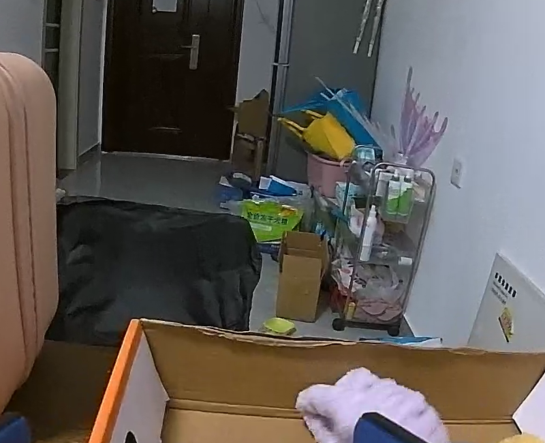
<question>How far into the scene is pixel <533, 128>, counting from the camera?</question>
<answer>Roughly 1.245 m.</answer>
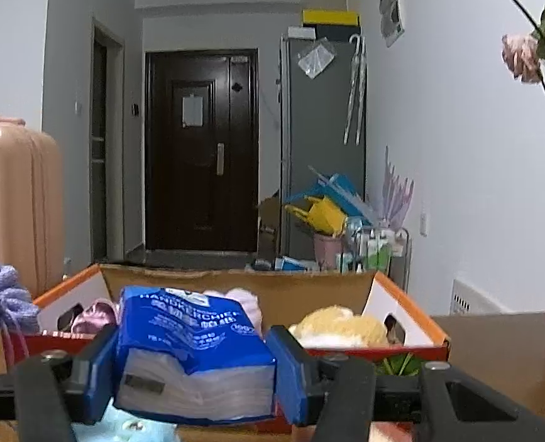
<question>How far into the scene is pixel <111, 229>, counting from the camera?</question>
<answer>Roughly 4.059 m.</answer>
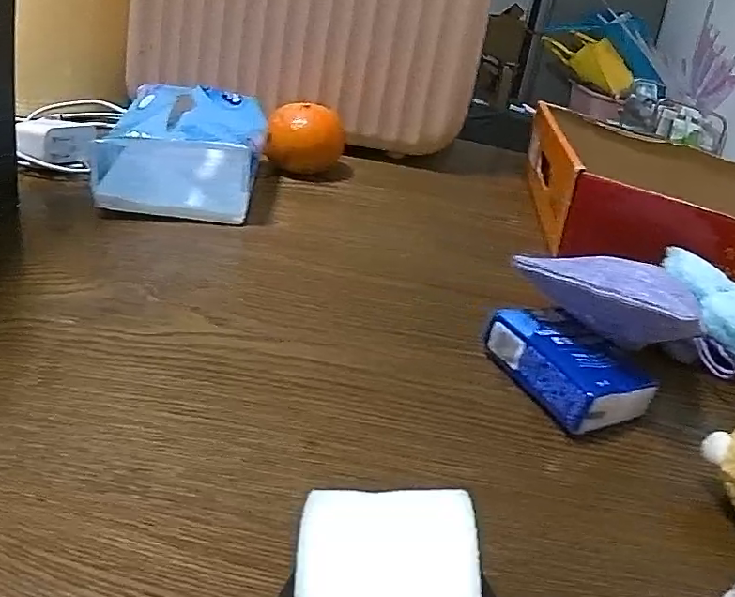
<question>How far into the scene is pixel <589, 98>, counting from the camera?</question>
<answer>Roughly 2.717 m.</answer>
